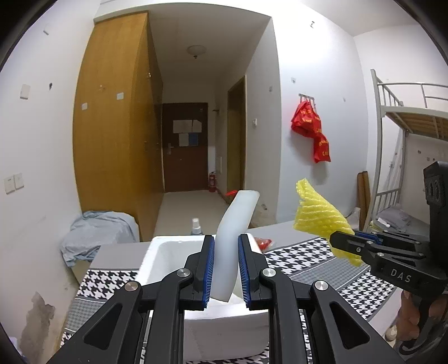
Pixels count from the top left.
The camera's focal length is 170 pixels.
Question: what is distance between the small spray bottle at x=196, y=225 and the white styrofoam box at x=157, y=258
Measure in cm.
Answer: 21.4 cm

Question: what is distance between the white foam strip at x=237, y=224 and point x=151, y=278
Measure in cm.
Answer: 15.5 cm

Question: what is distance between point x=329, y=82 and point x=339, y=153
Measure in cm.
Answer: 83.9 cm

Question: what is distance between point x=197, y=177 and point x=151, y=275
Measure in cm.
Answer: 380.6 cm

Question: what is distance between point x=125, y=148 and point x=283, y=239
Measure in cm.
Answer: 128.2 cm

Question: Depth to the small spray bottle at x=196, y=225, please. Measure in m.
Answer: 0.451 m

